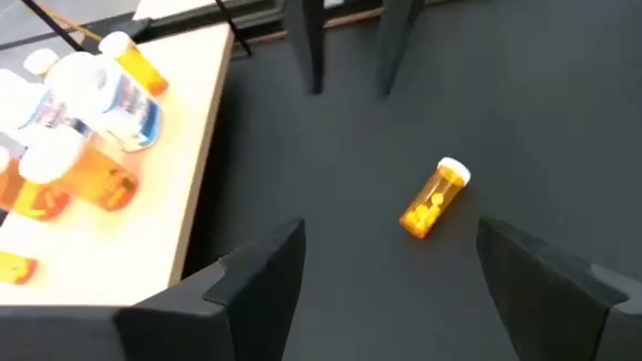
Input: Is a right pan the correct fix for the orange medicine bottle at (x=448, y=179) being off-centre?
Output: yes
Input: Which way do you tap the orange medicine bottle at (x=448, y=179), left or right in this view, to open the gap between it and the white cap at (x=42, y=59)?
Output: right
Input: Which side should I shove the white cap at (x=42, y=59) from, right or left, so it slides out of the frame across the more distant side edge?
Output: left
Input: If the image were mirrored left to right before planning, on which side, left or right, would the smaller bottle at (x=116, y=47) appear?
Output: right
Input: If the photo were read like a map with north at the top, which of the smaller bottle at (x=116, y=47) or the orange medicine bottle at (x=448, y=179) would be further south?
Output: the orange medicine bottle
